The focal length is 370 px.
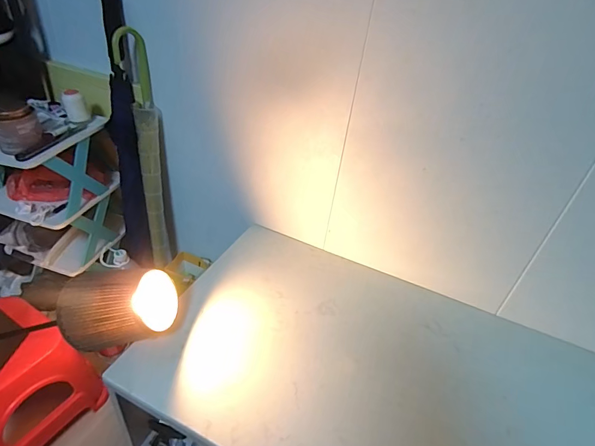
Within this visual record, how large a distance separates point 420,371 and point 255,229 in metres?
0.49

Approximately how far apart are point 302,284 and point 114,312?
1.241 ft

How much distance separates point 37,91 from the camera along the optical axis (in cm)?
97.4

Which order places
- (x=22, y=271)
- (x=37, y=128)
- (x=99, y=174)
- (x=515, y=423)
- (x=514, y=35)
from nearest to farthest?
(x=514, y=35) < (x=515, y=423) < (x=37, y=128) < (x=99, y=174) < (x=22, y=271)

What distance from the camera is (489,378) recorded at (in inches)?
26.89

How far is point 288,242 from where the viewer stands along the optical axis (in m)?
0.92

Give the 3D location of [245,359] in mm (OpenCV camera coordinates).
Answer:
(-92, 244, 664)

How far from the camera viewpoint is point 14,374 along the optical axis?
0.75 metres

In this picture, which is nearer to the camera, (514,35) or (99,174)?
(514,35)

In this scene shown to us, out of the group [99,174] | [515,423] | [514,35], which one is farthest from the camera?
[99,174]

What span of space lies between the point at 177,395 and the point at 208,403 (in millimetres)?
50

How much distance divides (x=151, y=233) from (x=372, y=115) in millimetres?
664

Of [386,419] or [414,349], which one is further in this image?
[414,349]

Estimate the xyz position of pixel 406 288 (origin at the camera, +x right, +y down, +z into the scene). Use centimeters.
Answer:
(24.3, 14.6, 84.4)

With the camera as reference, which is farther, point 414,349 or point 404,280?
point 404,280

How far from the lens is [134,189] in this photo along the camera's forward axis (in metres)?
1.00

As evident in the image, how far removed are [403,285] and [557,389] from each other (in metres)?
0.32

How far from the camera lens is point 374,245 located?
0.86 metres

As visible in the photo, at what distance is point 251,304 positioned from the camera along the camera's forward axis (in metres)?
0.76

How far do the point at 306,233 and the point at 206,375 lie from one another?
0.41m

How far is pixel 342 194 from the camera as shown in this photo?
2.694ft

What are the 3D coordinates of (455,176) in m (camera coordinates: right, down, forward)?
(0.288, -0.085, 0.692)

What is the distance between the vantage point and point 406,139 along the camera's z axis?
704 millimetres
